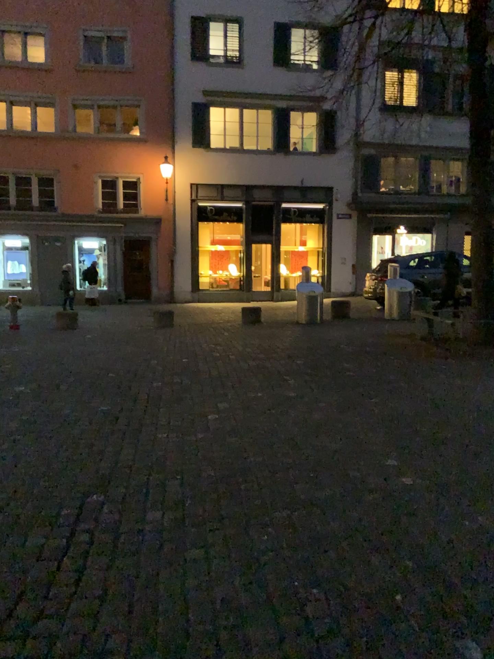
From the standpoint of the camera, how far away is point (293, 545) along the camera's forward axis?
2420 mm

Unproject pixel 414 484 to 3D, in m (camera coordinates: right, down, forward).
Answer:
(0.95, 0.91, 3.08)

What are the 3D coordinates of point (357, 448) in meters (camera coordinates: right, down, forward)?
(0.75, 0.84, 3.66)

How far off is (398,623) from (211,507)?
3.77ft

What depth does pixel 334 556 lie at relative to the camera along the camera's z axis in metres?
2.33

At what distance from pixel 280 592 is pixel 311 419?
2.26 meters

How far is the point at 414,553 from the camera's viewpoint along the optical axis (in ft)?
7.72

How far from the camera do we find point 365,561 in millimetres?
2295

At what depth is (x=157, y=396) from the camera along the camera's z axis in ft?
16.3

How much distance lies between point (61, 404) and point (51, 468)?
4.80 feet

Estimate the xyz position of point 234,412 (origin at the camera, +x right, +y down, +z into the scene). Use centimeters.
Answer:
(-10, 74, 453)

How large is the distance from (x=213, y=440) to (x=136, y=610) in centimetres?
188

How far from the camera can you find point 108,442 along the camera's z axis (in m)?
3.79

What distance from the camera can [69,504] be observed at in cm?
285

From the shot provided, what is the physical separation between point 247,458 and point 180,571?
4.24ft

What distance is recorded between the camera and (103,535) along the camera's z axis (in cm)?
254

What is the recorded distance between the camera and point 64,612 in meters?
1.98
